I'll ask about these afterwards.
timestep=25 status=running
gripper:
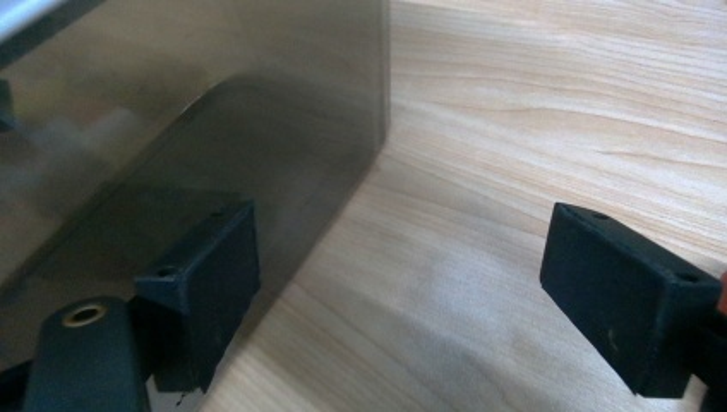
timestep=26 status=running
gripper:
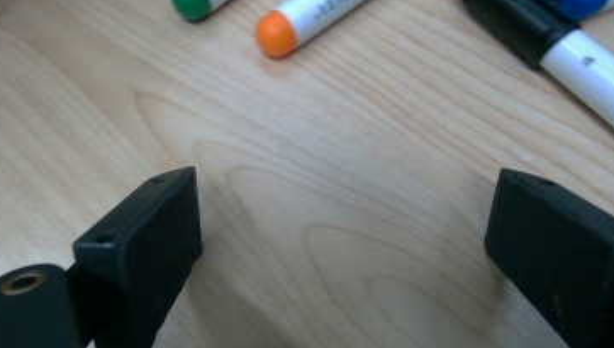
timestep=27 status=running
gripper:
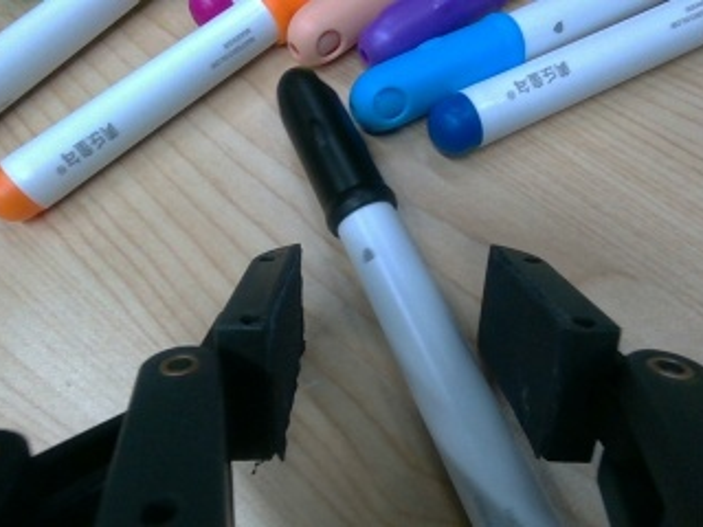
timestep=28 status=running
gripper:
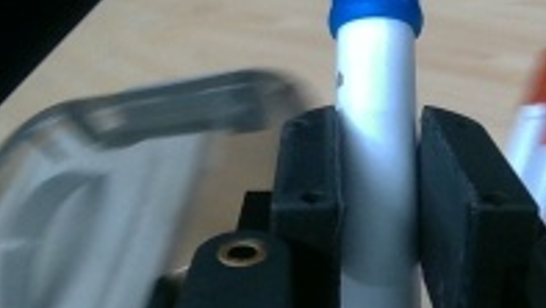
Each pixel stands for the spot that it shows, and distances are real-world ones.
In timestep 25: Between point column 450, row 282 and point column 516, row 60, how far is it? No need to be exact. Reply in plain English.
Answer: That's roughly 0.13 metres.
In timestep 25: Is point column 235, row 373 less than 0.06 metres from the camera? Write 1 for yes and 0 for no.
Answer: 0
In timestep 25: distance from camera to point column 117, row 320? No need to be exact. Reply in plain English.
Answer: Point column 117, row 320 sits about 0.06 metres away.
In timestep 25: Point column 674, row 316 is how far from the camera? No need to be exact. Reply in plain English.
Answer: 0.06 metres.
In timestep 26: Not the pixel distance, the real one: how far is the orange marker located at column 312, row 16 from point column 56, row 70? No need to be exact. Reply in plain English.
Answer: Close to 0.09 metres.
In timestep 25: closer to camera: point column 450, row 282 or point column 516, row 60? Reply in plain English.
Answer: Going with point column 450, row 282.
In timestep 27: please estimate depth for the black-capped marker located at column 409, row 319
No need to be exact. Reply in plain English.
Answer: I'd say 0.09 metres.
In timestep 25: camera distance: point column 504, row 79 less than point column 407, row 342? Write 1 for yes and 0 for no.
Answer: 0
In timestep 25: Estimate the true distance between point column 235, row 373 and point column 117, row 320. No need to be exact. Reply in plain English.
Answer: It comes to 0.09 metres.
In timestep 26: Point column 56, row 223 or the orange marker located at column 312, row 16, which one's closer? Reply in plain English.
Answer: Looks like point column 56, row 223.
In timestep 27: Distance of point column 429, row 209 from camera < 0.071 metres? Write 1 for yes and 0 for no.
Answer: 0
